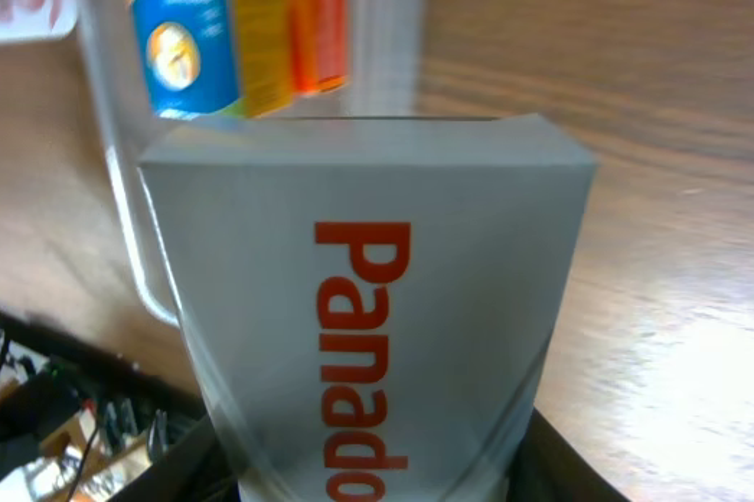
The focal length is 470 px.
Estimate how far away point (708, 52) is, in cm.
20.0
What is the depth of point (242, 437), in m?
0.07
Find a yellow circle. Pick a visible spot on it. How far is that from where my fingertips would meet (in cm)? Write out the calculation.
Where the fingertips would meet: pixel (347, 412), depth ≈ 9.5 cm
Yellow circle: pixel (172, 46), depth ≈ 20.6 cm
Ahead = object depth - fingertip depth = 20.6 - 9.5 = 11.1 cm
Right of the fingertips ≈ -7.8 cm
Down from the fingertips ≈ -12.1 cm
Distance = sqrt(ahead^2 + right^2 + down^2) = sqrt(11.1^2 + (-7.8)^2 + (-12.1)^2) = 18.2 cm
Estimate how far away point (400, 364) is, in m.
0.07
